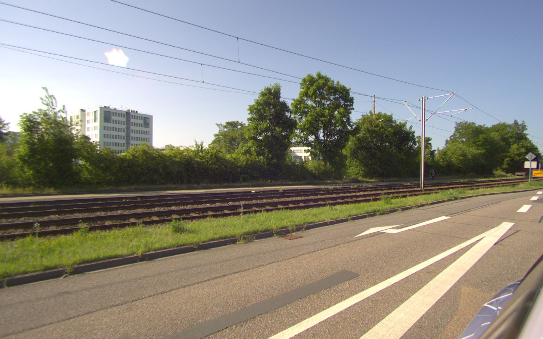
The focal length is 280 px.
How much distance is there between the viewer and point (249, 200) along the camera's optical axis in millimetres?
14001

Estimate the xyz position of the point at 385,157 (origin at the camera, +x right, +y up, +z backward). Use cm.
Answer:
(1591, 117, -3810)

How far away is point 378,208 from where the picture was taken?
9872mm

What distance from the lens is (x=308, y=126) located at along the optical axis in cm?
3074

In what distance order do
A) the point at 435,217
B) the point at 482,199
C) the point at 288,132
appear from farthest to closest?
the point at 288,132 → the point at 482,199 → the point at 435,217

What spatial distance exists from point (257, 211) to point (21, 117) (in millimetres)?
15884

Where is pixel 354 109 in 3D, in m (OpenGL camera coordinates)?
(9.43, 5.99, -30.56)

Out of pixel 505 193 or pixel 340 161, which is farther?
pixel 340 161

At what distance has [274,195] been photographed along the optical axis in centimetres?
1653

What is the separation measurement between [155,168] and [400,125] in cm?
3414

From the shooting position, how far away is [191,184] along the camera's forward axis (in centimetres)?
2119

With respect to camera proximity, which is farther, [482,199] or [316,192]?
[316,192]

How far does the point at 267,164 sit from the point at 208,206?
53.9 ft

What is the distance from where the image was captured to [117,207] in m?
10.6

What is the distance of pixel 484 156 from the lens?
60999 millimetres

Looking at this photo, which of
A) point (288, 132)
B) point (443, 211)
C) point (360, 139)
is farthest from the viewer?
point (360, 139)

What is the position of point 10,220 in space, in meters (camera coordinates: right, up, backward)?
(-7.62, -1.55, -8.30)

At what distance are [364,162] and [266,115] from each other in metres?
17.0

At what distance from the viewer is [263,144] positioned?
26.6 metres

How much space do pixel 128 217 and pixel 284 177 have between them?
20224 millimetres

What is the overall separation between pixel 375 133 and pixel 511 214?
26.6 meters

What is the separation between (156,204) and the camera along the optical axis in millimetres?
11442

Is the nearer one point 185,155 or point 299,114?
point 185,155
